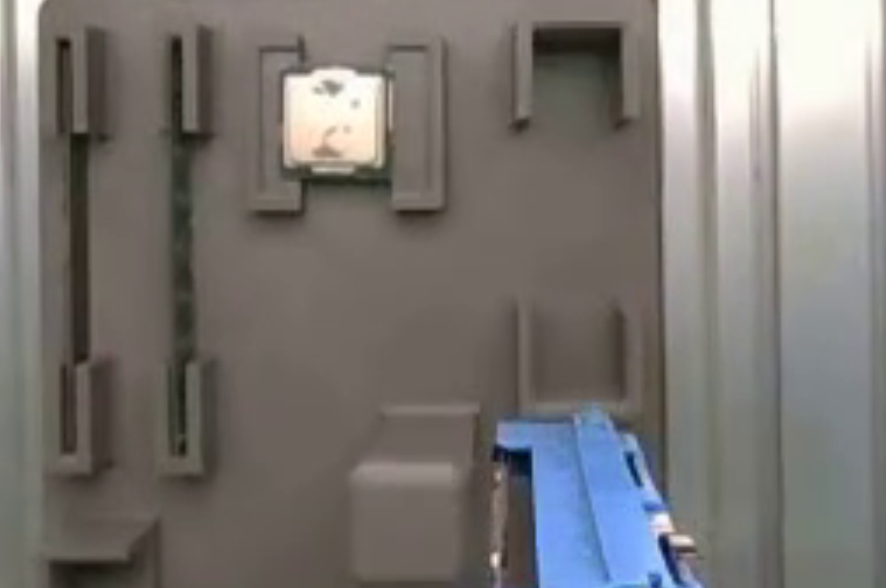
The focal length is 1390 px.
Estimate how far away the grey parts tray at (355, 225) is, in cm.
46.1
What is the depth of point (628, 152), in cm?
47.0
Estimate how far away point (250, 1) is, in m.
0.465
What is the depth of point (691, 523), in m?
0.466
